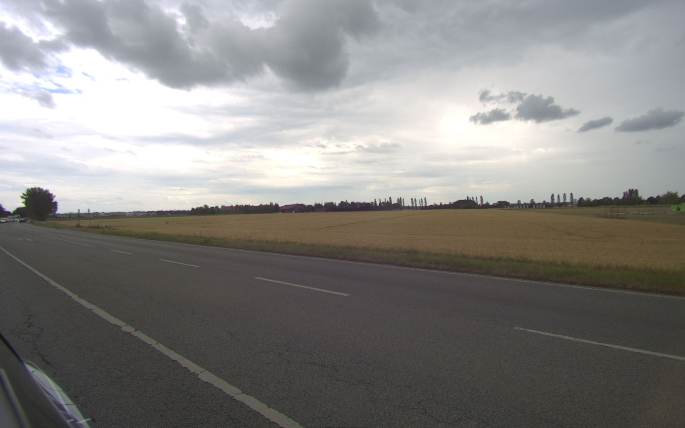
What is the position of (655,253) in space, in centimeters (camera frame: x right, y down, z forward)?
(1116, 137, 1248)

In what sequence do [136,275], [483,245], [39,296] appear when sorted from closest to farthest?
[39,296] < [136,275] < [483,245]

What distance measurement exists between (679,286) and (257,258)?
11.3 meters

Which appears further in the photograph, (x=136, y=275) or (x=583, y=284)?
(x=136, y=275)

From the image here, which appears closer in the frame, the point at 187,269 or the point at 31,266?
the point at 187,269

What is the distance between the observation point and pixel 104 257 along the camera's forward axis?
13863 mm

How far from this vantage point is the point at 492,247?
591 inches

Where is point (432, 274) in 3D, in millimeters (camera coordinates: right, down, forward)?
(2451, 1547, 9150)

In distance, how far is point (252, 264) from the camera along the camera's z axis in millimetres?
11289

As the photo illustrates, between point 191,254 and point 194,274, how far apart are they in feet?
19.8

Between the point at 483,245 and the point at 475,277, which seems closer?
the point at 475,277

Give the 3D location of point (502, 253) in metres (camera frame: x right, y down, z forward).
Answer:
(6.00, 1.43, 12.93)

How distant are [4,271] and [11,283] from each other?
2.66 metres

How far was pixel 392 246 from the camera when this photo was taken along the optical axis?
51.6ft

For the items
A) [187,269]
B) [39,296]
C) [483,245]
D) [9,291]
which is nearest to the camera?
[39,296]

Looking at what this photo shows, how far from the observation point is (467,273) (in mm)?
9246

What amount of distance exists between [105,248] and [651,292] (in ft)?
70.5

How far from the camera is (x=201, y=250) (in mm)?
16930

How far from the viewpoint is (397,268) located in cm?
1030

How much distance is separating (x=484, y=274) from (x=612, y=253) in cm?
716

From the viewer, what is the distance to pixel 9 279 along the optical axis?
9.02 metres

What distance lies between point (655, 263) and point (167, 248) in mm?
19267

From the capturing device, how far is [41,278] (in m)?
9.00
